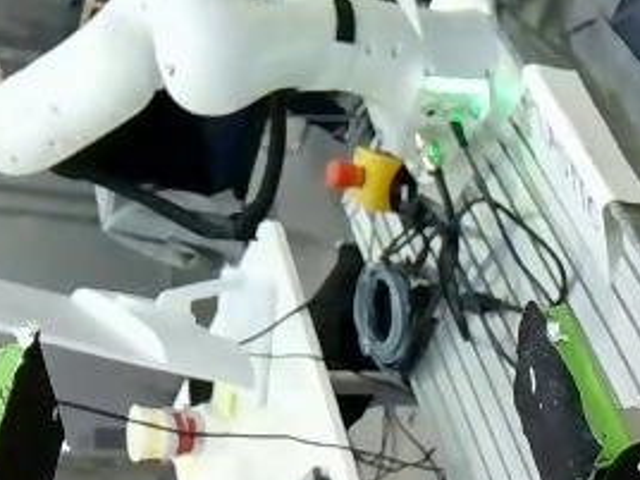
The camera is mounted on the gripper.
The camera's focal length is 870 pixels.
Between the spot at (230, 471) and the spot at (101, 450), the one lying at greater depth is the spot at (101, 450).
Measured in 3D, the distance from the spot at (101, 450) to the spot at (485, 440) is 2.12m.
Between the spot at (48, 282) and the spot at (144, 8), the one closer to the camera is the spot at (144, 8).
The spot at (485, 440) is more remote from the camera than the spot at (614, 139) by 0.39m.
In this image, the depth of the spot at (225, 407) is roughly 1.36m.
